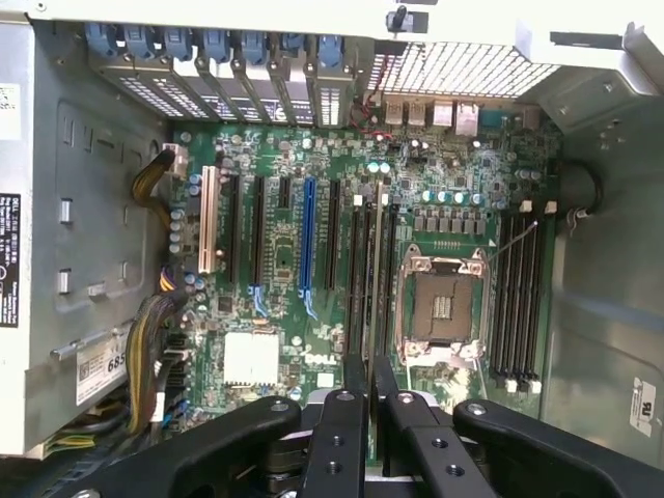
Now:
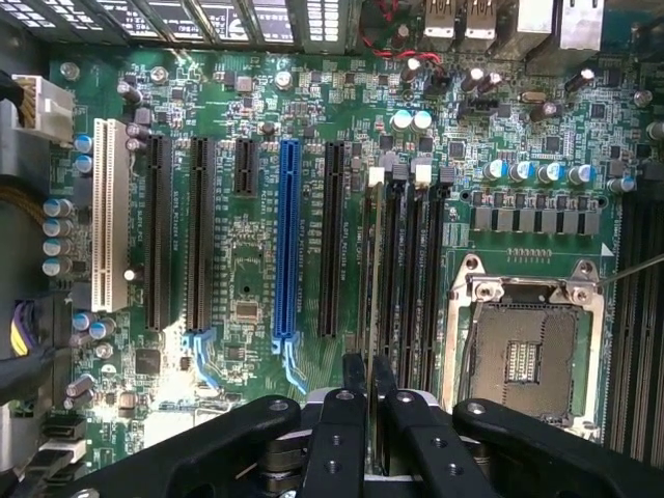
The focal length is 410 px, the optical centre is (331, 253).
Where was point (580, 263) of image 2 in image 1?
[477, 250]
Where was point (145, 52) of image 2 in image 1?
[228, 126]
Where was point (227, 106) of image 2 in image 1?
[274, 157]
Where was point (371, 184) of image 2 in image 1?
[356, 203]
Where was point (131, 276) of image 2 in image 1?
[220, 253]
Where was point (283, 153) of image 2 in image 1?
[306, 185]
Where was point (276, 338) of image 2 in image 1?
[301, 290]
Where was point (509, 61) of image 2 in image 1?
[435, 134]
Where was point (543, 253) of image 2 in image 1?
[455, 244]
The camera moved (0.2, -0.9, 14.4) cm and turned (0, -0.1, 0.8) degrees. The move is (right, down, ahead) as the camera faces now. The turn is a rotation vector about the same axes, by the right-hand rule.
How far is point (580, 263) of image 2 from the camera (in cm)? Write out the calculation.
Match in image 1: (477, 250)
Lens distortion: small
With the camera's turn undone = (477, 250) rotated by (0, 0.1, -0.8) degrees = (478, 248)
Shift in x = 478 - 580 = -102 px
Pixels from centre = 478 - 331 = 147 px
Depth = (focal length * move right - pixels from centre * move ahead) / shift = (410 * 0.2 - 147 * 14.4) / (-102) = (82 - 2116.8) / (-102) = -2034.8 / (-102) = 19.9 cm
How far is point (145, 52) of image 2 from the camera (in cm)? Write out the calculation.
Match in image 1: (228, 126)
Lens distortion: small
With the camera's turn undone = (228, 126) rotated by (0, 0.1, -0.8) degrees = (227, 128)
Shift in x = 227 - 145 = 82 px
Pixels from centre = 227 - 331 = -104 px
Depth = (focal length * move right - pixels from centre * move ahead) / shift = (410 * 0.2 - (-104) * 14.4) / 82 = (82 - (-1497.6)) / 82 = 1579.6 / 82 = 19.3 cm
